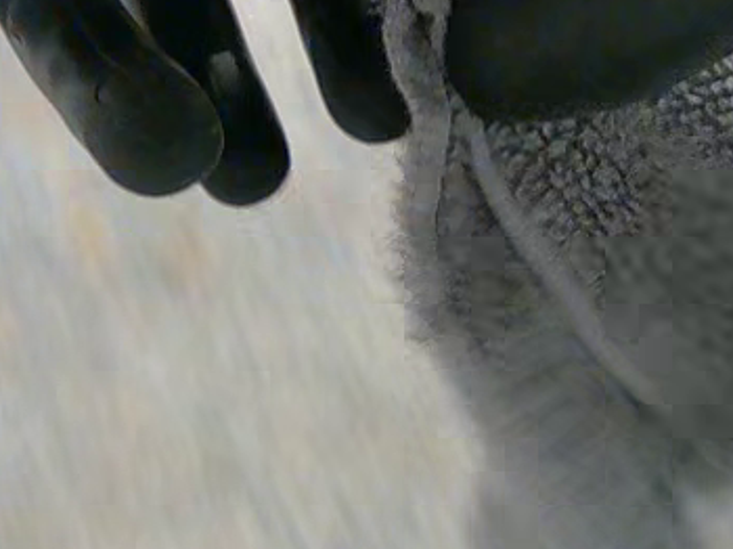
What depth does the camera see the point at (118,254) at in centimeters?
Depth: 55.2 centimeters.

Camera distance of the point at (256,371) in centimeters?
It's 55.3 centimeters away.

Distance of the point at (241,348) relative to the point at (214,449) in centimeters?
approx 6.6 centimeters

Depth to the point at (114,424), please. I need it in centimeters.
It's 53.9 centimeters away.

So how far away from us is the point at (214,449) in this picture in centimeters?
54.4 centimeters.

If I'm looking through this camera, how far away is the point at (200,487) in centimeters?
Estimated at 54.0 centimeters.

